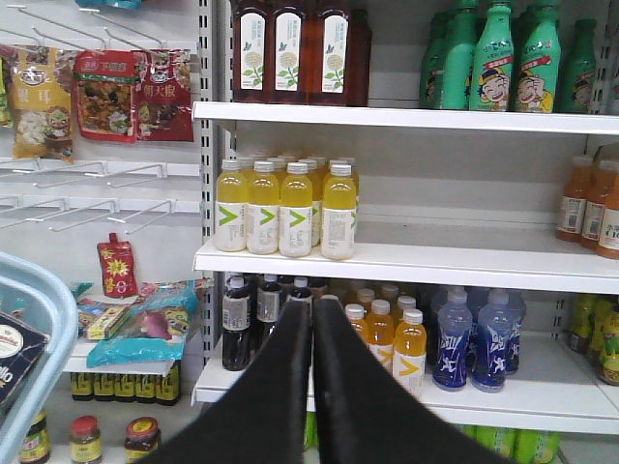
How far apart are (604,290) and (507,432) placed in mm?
425

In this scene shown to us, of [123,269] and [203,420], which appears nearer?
[203,420]

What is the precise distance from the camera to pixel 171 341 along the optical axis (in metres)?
1.023

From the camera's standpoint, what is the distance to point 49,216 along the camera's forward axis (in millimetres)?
1263

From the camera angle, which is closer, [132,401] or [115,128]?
[115,128]

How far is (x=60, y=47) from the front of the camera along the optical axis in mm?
1190

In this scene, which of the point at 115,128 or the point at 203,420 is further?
the point at 115,128

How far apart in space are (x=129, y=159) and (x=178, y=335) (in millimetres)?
479

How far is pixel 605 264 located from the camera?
979 mm

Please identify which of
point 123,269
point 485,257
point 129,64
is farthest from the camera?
point 123,269

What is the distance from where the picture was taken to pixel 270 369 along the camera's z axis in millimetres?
84

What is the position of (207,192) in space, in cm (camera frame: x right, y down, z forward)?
(-25.6, -6.0, 122.2)

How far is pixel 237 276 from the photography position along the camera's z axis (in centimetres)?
107.5

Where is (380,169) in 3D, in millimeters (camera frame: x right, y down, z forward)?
(180, -116, 1184)

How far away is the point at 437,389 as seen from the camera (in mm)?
1035

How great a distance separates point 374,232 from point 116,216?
67.9 cm

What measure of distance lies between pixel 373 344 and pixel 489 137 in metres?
0.564

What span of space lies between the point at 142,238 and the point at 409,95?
2.562ft

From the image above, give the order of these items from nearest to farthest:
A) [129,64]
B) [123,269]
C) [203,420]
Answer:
[203,420], [129,64], [123,269]

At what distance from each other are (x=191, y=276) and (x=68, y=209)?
1.192ft

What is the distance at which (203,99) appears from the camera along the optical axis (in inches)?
46.38

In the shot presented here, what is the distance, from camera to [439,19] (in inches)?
40.34

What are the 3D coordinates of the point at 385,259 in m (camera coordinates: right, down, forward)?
(0.157, 0.087, 0.966)
